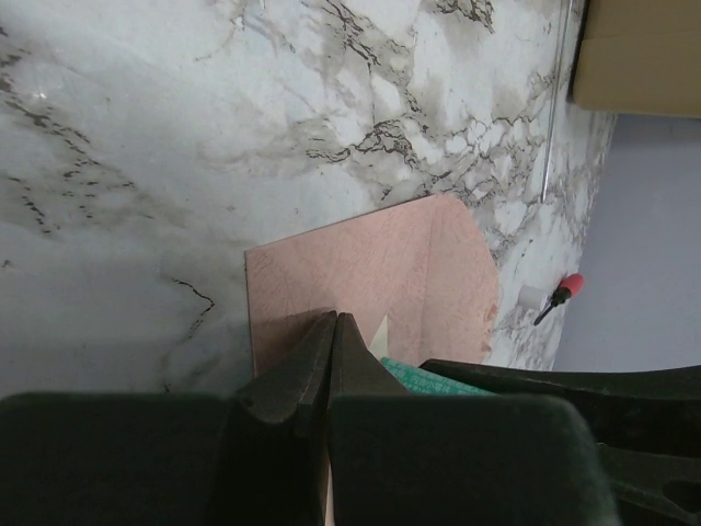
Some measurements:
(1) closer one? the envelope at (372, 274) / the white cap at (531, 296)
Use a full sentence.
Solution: Between the envelope at (372, 274) and the white cap at (531, 296), the one that comes first in depth is the envelope.
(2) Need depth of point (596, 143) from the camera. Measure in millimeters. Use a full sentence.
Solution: The distance between the lens and point (596, 143) is 553 millimeters.
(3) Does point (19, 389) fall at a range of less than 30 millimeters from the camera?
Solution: no
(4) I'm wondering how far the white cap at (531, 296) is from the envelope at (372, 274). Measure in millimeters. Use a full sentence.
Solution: The direct distance between the envelope at (372, 274) and the white cap at (531, 296) works out to 267 millimeters.
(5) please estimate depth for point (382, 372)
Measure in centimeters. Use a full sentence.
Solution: The distance from the camera to point (382, 372) is 9.2 centimeters.
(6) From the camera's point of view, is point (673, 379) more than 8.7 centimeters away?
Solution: yes
